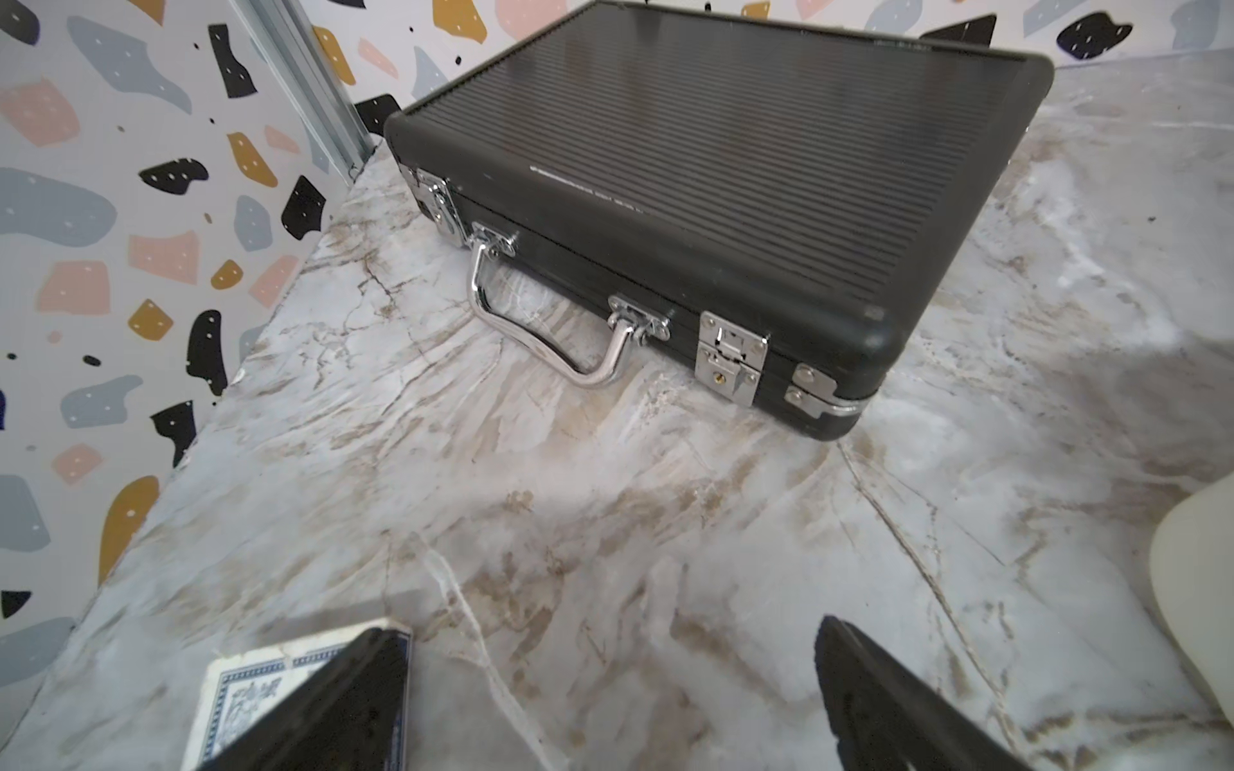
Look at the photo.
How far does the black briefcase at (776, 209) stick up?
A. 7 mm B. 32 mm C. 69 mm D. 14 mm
C
